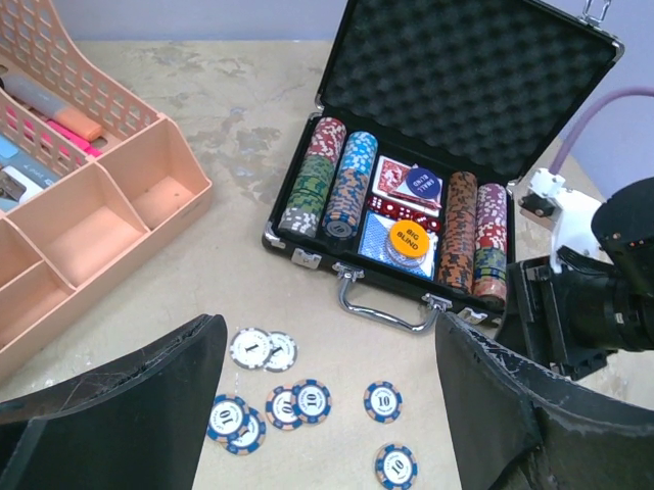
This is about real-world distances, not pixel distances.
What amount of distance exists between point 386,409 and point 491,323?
16.5cm

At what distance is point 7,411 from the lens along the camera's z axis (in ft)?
0.238

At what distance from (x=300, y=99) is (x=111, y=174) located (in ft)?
0.984

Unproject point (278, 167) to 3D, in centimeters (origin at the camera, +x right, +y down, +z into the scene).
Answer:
(-5.9, -9.5, 54.9)

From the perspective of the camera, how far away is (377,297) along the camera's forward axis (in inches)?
19.23

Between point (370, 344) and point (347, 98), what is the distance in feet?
1.012

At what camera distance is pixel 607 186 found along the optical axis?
721 mm

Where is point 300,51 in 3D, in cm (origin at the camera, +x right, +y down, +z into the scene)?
(-3.9, -29.8, 68.0)

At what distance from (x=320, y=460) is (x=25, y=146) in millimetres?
411

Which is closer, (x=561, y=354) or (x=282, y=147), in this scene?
(x=561, y=354)

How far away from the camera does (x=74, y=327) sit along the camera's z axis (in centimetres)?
39.4

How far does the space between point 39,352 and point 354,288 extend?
295 millimetres

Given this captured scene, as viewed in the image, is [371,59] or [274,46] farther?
[274,46]

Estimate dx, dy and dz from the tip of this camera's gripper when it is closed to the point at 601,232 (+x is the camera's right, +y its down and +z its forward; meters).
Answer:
(0.166, -0.034, 0.108)

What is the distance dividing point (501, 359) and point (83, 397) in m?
0.085

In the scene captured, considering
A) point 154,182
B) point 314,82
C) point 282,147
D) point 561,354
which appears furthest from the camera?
point 314,82

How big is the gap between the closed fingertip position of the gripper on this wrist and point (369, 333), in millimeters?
328

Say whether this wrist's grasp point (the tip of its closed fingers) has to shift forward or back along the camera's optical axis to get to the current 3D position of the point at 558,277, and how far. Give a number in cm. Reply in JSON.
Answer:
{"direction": "forward", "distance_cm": 18.4}

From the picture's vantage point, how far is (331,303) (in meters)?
0.472

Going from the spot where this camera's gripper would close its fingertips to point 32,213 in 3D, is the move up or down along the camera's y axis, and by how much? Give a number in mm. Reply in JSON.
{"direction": "up", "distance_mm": 51}

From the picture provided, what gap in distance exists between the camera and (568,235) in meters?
0.339

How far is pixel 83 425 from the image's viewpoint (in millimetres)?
72

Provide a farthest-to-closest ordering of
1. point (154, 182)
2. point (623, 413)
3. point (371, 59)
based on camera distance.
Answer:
point (371, 59), point (154, 182), point (623, 413)

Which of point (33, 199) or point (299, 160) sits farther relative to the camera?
point (299, 160)

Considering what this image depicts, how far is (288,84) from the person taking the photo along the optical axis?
2.077ft

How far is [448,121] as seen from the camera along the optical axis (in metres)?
0.557

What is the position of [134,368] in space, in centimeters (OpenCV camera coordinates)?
(-4.1, 2.6, 9.6)
